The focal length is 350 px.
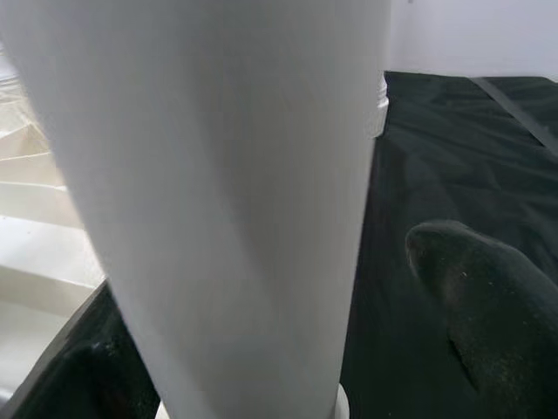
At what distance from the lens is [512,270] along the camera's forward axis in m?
0.066

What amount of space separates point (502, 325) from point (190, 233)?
5.9 cm

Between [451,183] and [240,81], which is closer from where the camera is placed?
[240,81]

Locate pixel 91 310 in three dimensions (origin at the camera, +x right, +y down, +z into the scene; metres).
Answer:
(-0.034, 0.019, 0.064)

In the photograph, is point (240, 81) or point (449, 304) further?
point (449, 304)

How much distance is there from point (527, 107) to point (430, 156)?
0.557 ft

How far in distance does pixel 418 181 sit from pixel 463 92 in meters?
0.219

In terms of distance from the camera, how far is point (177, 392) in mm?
68

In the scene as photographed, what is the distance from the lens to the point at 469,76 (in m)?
0.453

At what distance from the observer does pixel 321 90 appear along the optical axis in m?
0.046

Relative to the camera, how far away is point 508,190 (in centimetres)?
25.7

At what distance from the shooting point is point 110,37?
42 mm

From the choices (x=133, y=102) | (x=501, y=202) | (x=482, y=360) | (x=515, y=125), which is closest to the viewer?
(x=133, y=102)

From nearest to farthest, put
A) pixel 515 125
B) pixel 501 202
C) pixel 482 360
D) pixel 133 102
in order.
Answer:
pixel 133 102, pixel 482 360, pixel 501 202, pixel 515 125

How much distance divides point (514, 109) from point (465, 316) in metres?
0.393

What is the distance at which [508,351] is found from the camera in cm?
6.3

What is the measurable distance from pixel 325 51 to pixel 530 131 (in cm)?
37.5

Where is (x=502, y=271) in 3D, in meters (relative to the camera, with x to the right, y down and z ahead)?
(0.043, 0.013, 0.067)

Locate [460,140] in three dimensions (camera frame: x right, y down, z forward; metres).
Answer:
(0.168, -0.060, 0.323)

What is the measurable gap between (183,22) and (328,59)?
0.060ft

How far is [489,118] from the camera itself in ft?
1.185

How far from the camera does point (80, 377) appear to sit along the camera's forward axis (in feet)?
0.190
